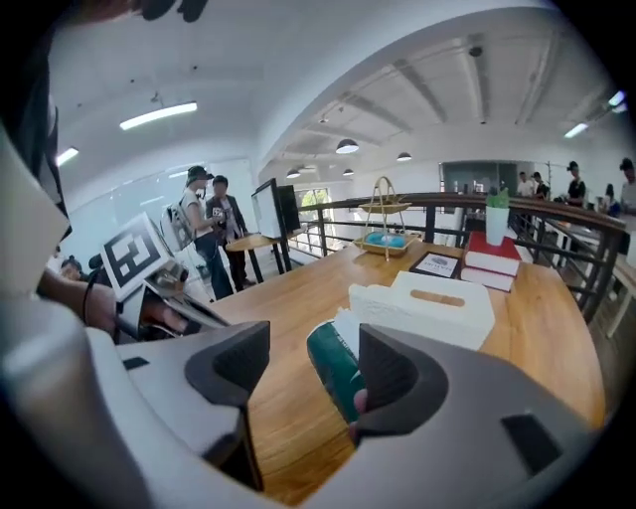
Between the pack @ (333, 368) and the surface at (185, 246), which is nearer the lens? Use a full sentence. Not visible? Then just say "missing".
Of the surface at (185, 246) and the pack @ (333, 368), the one in front from the camera's view is the pack @ (333, 368).
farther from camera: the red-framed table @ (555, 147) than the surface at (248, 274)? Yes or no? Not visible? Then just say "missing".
missing
